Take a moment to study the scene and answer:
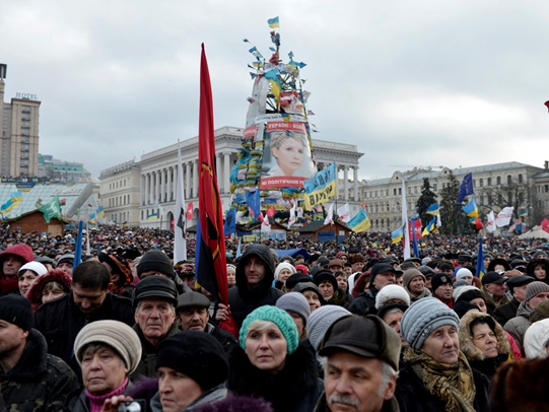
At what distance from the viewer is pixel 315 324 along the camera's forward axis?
3.82 m

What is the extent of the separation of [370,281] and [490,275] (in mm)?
1655

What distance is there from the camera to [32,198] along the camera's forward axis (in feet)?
194

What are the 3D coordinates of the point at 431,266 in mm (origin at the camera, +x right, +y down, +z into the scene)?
(2735, 1049, 9873)

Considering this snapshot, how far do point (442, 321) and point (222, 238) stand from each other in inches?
83.2

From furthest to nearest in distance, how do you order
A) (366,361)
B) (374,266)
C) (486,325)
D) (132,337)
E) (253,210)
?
(253,210) > (374,266) > (486,325) > (132,337) > (366,361)

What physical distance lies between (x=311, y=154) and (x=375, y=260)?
33.5 meters

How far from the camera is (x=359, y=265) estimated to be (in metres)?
9.57

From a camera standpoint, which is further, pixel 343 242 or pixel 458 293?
pixel 343 242

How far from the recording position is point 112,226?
172 ft

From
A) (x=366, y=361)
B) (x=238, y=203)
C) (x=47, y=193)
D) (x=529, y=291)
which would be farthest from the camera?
(x=47, y=193)

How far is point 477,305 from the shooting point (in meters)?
4.63

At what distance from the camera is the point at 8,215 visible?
5124 cm

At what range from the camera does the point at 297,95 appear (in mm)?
42217

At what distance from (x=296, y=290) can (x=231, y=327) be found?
0.92 meters

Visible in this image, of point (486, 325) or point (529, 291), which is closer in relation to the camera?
point (486, 325)

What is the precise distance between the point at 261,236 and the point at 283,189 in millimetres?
7515

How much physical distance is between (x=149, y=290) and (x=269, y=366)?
1038 mm

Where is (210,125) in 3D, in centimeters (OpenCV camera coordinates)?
(-56, -71, 497)

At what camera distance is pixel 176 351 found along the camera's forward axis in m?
2.46

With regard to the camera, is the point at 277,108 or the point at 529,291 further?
the point at 277,108

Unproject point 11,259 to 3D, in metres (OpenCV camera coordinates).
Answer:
(-2.73, 0.55, 5.90)

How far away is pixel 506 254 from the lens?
2285cm
